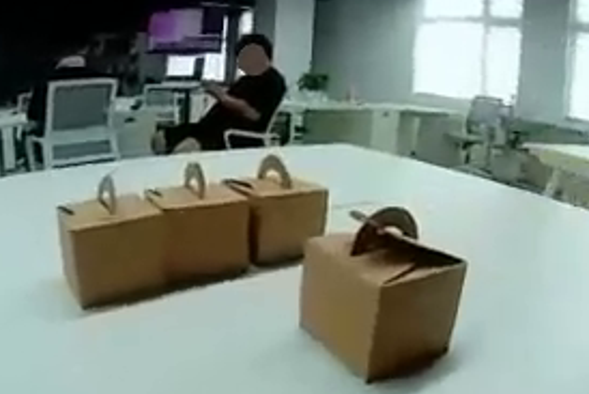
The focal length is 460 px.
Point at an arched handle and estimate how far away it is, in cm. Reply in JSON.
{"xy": [385, 218], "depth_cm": 35.0}
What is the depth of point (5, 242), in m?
0.557
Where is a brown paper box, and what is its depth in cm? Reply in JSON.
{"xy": [286, 205], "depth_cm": 51.8}
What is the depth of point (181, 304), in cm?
42.9
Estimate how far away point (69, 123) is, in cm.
238.3
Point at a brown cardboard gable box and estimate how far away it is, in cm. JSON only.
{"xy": [381, 293], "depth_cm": 30.3}
